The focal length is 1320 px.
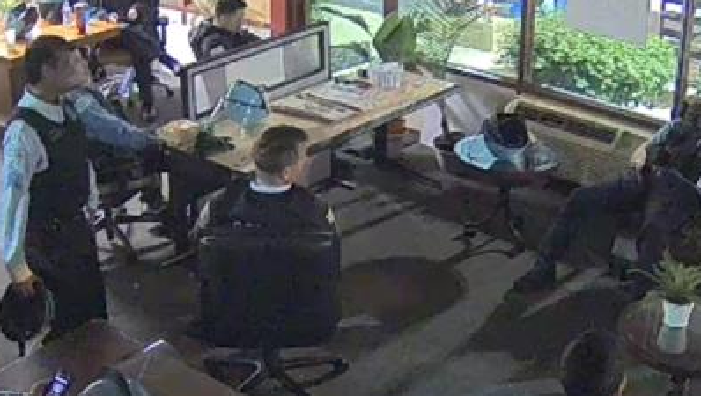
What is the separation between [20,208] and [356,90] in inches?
128

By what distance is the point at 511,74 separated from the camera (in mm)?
9110

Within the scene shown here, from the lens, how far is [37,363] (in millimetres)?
4755

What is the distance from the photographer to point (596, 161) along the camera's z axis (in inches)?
331

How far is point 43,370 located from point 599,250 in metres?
4.08

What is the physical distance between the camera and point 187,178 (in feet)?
25.1

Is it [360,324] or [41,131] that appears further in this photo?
[360,324]

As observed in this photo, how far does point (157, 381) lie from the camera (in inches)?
184

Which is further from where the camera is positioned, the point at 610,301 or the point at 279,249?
the point at 610,301

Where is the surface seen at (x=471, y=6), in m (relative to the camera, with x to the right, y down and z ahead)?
(0.81, -1.29, 9.09)

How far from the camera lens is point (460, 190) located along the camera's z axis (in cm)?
883

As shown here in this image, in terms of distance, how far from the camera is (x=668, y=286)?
5.67 meters

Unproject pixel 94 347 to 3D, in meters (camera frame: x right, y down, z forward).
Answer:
(-0.95, 0.56, 4.85)

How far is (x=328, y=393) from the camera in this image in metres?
6.41

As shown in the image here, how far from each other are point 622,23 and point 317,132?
85.5 inches

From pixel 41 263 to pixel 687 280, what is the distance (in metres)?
2.78

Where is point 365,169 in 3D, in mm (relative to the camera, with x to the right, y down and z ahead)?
(101, -193, 9213)

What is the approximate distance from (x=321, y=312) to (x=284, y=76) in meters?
2.87

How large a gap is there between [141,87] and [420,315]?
4.06 meters

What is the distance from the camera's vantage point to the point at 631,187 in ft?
24.5

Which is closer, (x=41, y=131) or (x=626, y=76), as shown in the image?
(x=41, y=131)

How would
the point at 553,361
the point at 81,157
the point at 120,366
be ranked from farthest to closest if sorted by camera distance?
the point at 553,361, the point at 81,157, the point at 120,366

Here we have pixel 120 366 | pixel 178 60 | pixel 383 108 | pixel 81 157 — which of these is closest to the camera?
pixel 120 366
